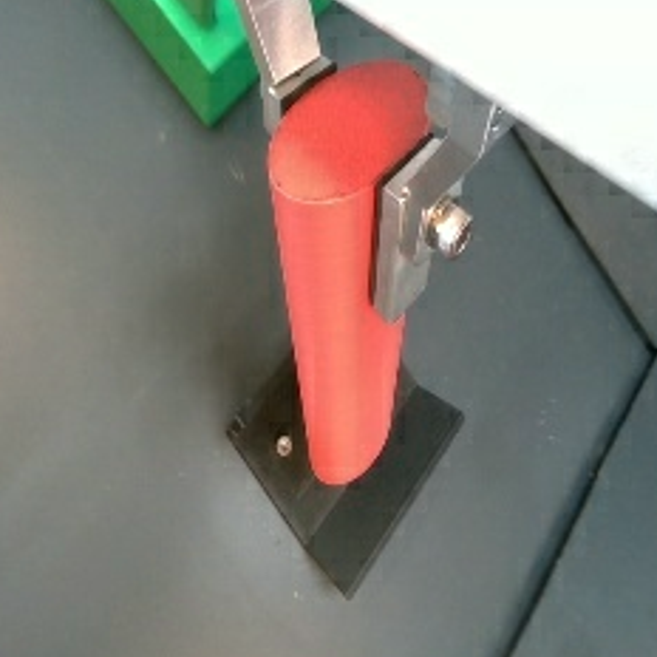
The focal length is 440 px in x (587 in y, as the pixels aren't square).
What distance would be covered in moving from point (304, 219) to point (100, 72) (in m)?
0.269

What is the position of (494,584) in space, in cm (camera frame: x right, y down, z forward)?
(12.4, 14.3, 32.6)

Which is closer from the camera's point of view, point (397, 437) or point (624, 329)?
point (397, 437)

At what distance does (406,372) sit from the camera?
32.9 centimetres

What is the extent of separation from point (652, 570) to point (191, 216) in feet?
1.248

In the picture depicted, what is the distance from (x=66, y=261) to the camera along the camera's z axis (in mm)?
281

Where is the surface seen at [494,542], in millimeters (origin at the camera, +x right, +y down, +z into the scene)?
(126, 122, 332)

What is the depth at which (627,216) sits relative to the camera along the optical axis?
39.0cm

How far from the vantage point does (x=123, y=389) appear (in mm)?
277

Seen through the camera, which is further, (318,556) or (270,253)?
(270,253)

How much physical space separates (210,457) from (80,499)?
3.02 inches

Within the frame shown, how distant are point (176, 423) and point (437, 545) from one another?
19.4cm

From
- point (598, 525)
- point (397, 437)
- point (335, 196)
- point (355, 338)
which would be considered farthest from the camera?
point (598, 525)

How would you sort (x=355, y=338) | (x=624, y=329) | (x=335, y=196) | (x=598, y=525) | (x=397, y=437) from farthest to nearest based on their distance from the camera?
1. (x=624, y=329)
2. (x=598, y=525)
3. (x=397, y=437)
4. (x=355, y=338)
5. (x=335, y=196)

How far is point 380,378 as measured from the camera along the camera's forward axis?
180mm

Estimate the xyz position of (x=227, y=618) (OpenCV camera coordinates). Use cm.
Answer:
(-6.2, 13.5, 27.1)

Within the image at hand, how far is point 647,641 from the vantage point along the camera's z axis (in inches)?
11.54

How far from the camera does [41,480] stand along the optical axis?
10.06 inches

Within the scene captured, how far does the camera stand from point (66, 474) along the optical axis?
0.260 metres

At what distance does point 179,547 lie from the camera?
270 millimetres

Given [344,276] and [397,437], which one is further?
[397,437]

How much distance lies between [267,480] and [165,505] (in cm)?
6.4

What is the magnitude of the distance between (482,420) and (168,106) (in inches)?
11.73
